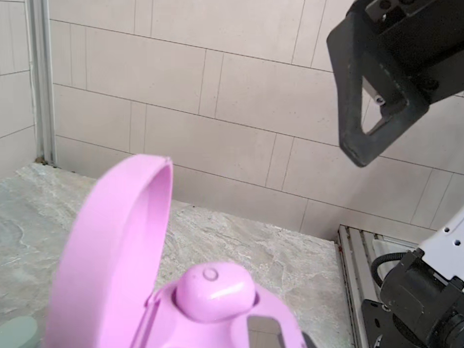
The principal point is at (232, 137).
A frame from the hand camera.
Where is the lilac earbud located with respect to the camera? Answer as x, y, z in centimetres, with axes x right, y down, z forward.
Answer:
(-0.1, 3.1, 8.3)
